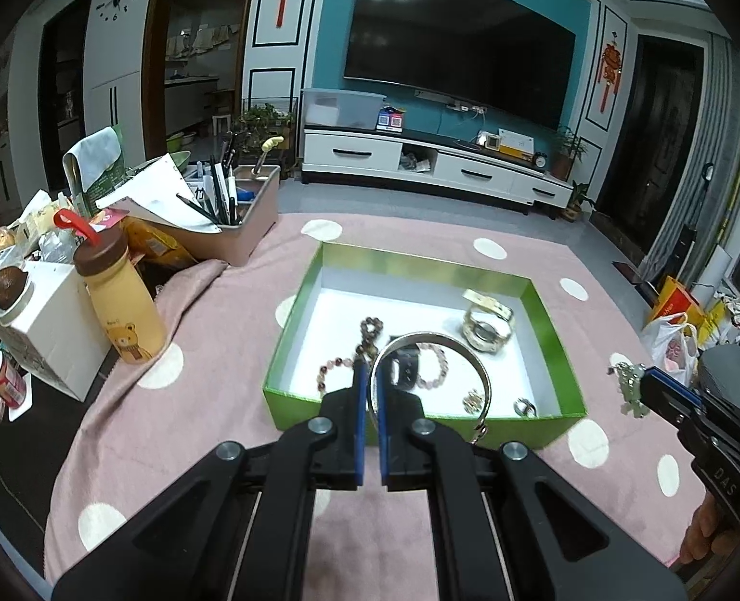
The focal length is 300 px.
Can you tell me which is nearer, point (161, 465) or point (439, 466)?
point (439, 466)

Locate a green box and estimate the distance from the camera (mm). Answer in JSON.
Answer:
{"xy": [420, 265], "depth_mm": 350}

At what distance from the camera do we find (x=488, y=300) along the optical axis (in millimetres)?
324

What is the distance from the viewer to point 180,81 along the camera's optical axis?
1.87 meters

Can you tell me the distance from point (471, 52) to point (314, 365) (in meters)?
2.19

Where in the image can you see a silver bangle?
(485, 380)

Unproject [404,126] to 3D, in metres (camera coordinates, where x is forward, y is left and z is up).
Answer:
(1.832, -0.247, 1.230)

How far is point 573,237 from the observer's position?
1898mm

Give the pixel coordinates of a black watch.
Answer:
(404, 370)

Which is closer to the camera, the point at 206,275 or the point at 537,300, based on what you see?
the point at 537,300

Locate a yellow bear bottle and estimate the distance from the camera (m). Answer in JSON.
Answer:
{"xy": [124, 305], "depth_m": 0.214}

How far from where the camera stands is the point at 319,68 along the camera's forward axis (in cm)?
150.1

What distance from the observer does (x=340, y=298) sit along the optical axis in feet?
1.24

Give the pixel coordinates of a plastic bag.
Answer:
(670, 344)

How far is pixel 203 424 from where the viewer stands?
226 millimetres

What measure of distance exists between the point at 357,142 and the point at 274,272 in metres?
1.51

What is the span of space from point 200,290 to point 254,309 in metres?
0.08

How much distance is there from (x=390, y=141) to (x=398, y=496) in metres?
1.81

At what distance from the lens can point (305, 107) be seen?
1.45 metres

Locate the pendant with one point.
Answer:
(627, 390)

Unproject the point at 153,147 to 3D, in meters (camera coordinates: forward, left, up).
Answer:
(1.738, 1.822, 1.276)

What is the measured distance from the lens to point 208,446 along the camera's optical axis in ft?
0.69

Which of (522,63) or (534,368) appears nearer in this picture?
(534,368)
